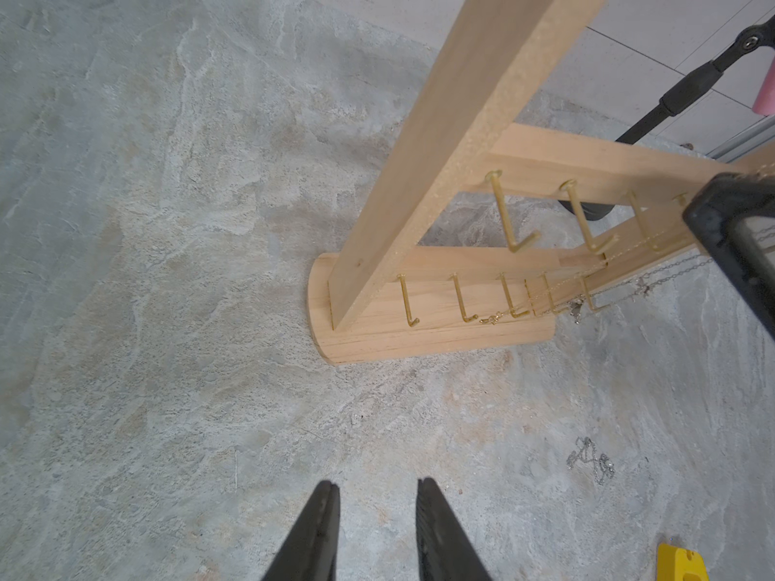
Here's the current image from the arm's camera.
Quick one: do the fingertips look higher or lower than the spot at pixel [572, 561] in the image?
higher

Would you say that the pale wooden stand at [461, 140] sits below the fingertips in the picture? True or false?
false

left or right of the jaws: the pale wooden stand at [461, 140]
right

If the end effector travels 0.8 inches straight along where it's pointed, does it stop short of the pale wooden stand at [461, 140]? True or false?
true

